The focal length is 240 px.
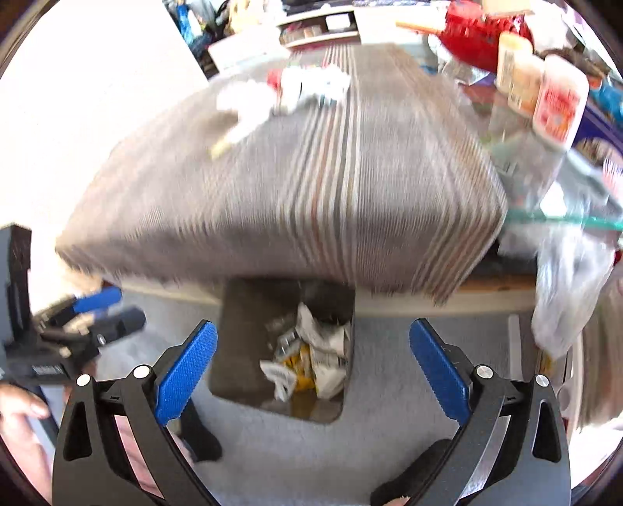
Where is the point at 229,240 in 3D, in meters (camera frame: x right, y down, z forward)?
(-0.077, -0.014, 0.215)

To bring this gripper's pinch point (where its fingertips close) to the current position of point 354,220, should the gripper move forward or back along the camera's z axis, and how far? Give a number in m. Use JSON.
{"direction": "forward", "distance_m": 0.036}

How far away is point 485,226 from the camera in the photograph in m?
0.14

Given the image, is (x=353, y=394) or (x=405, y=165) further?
(x=353, y=394)

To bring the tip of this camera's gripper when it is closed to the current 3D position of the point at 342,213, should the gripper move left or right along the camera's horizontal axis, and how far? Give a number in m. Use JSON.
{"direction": "right", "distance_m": 0.020}

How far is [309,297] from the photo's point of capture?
44.5 centimetres

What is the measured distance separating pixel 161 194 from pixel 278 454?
0.55m

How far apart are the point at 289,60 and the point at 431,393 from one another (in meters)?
0.79

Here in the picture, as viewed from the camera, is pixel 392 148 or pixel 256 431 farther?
pixel 256 431

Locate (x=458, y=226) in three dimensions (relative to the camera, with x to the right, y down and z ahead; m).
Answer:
(0.107, -0.022, 0.150)

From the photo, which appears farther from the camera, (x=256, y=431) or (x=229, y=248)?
(x=256, y=431)

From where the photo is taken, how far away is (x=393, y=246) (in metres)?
0.19

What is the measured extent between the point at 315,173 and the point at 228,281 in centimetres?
22.9

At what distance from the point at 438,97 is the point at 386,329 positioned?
424 millimetres

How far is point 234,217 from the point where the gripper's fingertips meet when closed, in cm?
11.4

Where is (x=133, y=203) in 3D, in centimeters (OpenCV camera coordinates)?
(-25.9, -7.7, 27.3)

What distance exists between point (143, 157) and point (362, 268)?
1.507 ft

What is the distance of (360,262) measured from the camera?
221 mm

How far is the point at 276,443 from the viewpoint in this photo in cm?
40.6

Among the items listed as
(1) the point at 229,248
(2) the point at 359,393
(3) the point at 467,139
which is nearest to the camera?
(3) the point at 467,139

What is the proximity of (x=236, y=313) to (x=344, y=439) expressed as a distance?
0.34 metres

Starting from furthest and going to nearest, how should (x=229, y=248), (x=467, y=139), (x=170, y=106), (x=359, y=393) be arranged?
1. (x=170, y=106)
2. (x=359, y=393)
3. (x=229, y=248)
4. (x=467, y=139)

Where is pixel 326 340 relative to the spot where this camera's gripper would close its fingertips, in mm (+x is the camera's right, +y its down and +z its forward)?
(24, 107, 261)

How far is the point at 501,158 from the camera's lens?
8.80 inches

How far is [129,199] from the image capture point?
287 mm

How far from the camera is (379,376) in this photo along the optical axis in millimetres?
428

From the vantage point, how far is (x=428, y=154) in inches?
6.62
